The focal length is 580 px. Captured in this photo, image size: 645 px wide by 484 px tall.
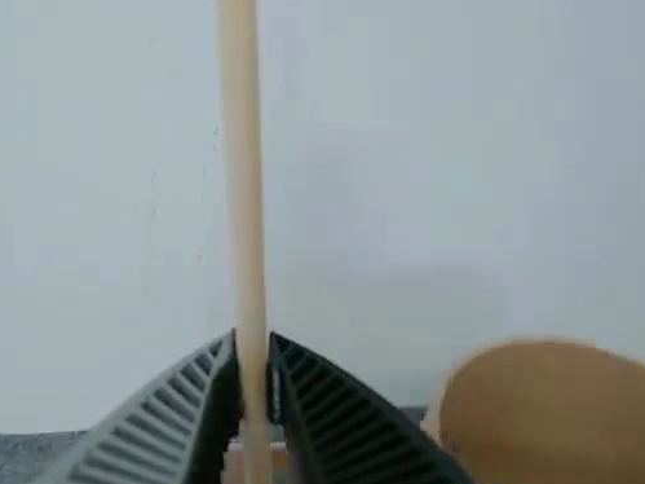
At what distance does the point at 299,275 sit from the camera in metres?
0.318

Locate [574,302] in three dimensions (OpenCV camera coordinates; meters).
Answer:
(0.151, 0.036, 0.354)

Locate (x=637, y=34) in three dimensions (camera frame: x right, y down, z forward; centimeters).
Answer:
(13.1, -8.6, 24.9)

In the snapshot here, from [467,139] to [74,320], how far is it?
8.97 inches

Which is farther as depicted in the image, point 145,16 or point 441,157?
point 441,157

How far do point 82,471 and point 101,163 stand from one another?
0.661 feet

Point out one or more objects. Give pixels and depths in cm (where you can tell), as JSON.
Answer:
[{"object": "pale wall", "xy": [473, 128], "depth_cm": 26.9}, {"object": "wooden chopstick", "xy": [237, 128]}]

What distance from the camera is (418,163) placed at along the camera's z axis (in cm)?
27.8

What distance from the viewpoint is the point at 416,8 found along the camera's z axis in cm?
23.0

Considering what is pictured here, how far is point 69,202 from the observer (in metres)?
0.272

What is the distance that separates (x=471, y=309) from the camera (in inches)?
13.80

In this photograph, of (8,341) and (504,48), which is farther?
(8,341)

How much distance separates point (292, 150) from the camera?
26.7 centimetres

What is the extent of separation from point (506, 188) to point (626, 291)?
0.396 ft

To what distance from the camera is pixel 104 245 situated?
0.291 metres

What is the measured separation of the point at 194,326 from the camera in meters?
0.332
